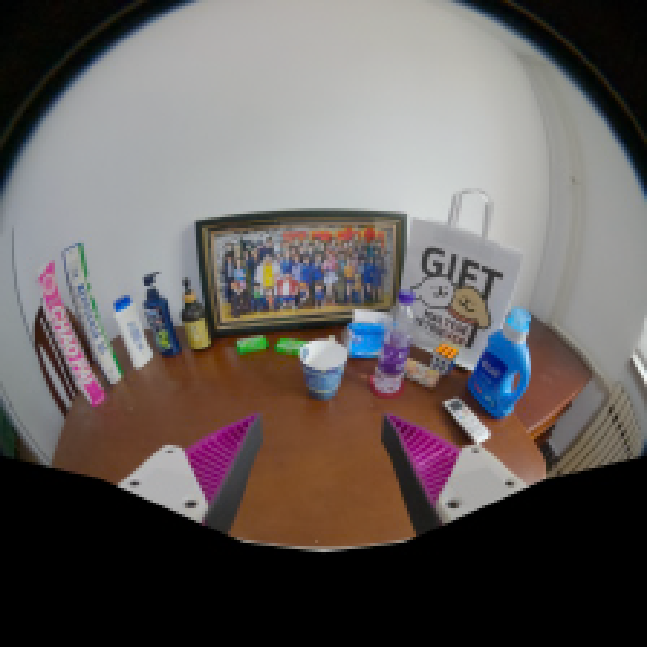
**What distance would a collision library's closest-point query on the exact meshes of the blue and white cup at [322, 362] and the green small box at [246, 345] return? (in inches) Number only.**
6.6

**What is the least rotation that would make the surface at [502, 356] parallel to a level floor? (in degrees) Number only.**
86

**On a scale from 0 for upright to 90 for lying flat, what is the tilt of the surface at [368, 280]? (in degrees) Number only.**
11

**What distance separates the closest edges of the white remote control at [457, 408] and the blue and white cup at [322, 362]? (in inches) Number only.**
9.0

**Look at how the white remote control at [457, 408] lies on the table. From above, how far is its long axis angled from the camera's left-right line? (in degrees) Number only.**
68

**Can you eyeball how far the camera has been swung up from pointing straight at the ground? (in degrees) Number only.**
58

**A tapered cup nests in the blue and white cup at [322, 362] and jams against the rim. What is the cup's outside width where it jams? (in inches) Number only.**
3.5

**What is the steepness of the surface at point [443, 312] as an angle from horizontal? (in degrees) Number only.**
88

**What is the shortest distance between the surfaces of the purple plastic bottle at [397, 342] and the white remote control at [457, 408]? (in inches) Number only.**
4.0

